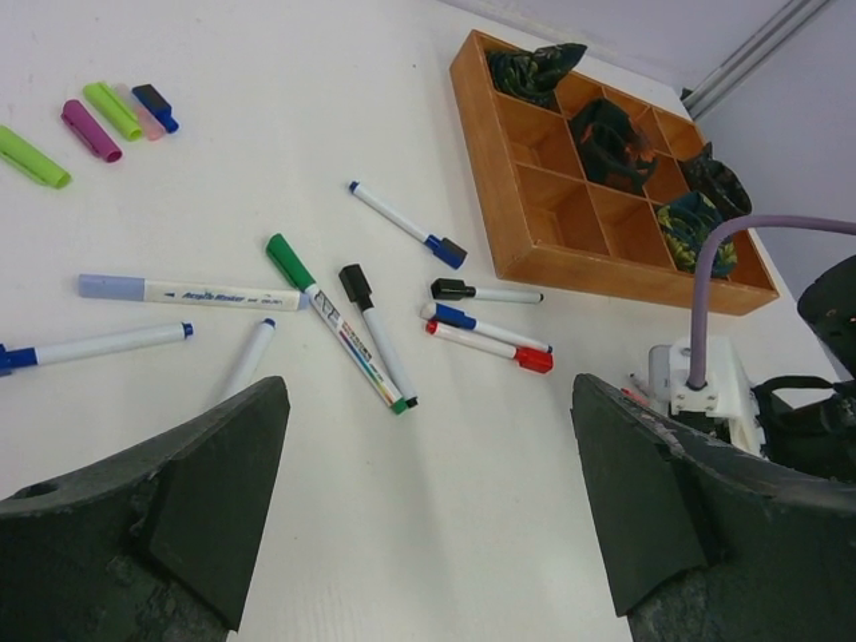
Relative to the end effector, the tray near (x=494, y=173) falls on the right.
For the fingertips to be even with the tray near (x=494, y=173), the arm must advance 0.303 metres.
